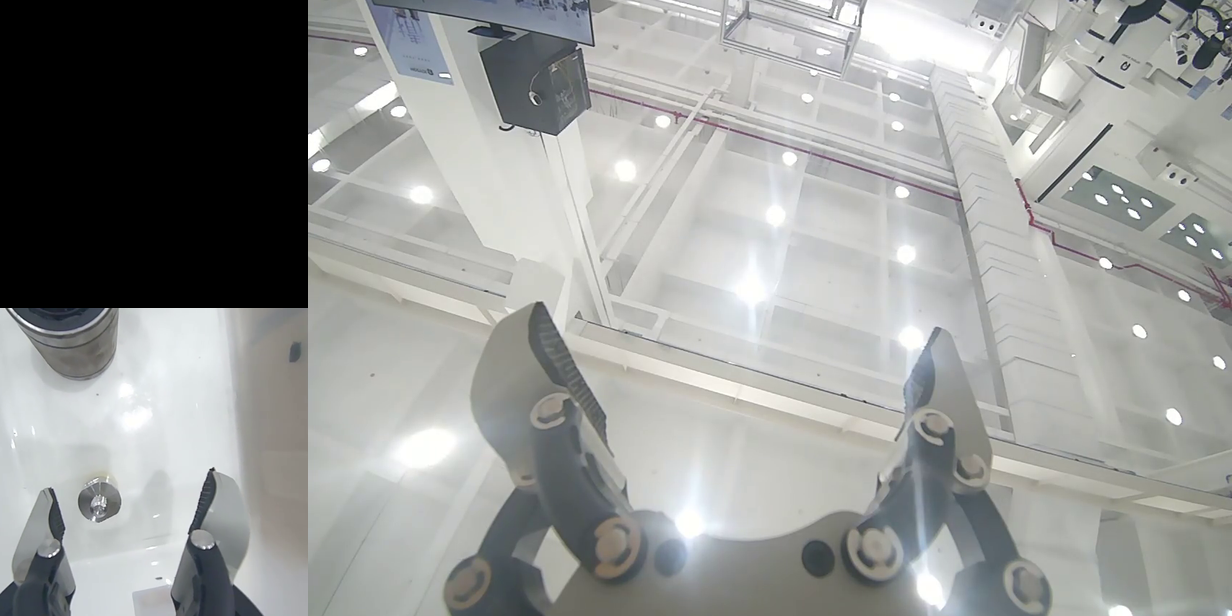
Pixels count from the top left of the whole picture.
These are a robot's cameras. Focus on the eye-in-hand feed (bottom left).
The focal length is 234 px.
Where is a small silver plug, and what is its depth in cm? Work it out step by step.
Location: (98, 502)
Endpoints: (80, 510), (117, 489)
Size in pixels = sqrt((117 - 80)**2 + (510 - 489)**2) = 43 px
Actual size ~ 2.5 cm
Distance = focal length * actual size / size in pixels = 234 * 2.5 / 43 = 13.6 cm
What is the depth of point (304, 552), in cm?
13.9
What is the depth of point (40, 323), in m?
0.09
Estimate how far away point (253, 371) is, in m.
0.15
